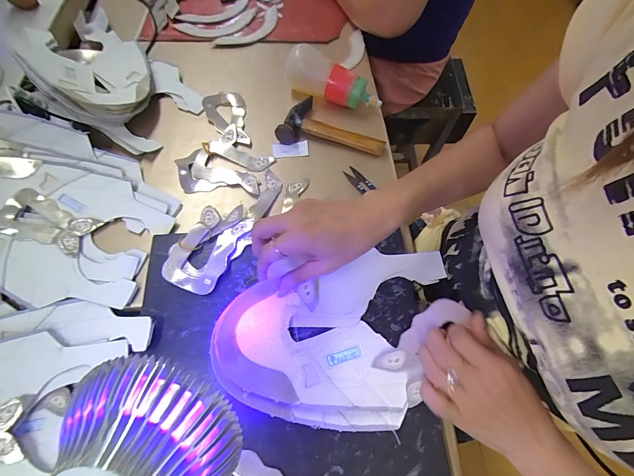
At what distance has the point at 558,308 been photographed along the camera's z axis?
0.626ft

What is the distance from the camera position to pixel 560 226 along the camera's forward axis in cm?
19.2

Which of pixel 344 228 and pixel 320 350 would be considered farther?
pixel 320 350

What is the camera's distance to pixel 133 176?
1.358ft

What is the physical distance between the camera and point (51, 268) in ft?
1.146

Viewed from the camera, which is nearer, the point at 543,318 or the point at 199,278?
the point at 543,318

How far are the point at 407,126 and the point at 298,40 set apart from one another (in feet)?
1.415

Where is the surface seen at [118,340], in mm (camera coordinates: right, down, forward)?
(-218, 112, 324)

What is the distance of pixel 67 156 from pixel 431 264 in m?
0.490

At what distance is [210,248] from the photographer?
35.5 cm

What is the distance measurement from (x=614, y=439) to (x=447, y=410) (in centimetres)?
10.4

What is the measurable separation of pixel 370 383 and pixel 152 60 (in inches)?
23.34

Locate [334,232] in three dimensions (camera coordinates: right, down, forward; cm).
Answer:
(1.5, -0.5, 26.1)

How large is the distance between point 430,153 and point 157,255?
916 millimetres

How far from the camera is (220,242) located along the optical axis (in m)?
0.357

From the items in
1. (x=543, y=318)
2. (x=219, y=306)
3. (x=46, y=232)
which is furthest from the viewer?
(x=46, y=232)

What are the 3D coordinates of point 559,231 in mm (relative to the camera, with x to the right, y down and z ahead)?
(154, -4, 193)

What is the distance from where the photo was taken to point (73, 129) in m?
0.397

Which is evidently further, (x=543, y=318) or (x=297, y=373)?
(x=297, y=373)

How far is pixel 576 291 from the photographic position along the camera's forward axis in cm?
18.4

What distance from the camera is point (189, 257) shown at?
347 millimetres

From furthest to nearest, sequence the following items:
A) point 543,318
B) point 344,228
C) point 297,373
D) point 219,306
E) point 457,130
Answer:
1. point 457,130
2. point 219,306
3. point 297,373
4. point 344,228
5. point 543,318

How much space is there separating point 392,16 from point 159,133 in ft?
1.391
